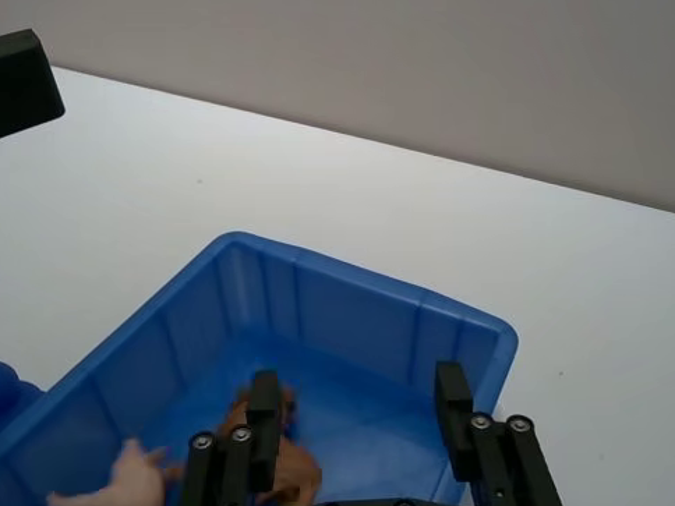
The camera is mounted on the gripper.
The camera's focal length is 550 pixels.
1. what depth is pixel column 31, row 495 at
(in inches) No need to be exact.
roughly 10 in
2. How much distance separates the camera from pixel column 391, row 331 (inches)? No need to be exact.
roughly 12 in
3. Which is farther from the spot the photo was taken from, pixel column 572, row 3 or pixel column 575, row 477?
pixel column 572, row 3
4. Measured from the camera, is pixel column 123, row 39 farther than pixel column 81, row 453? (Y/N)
Y
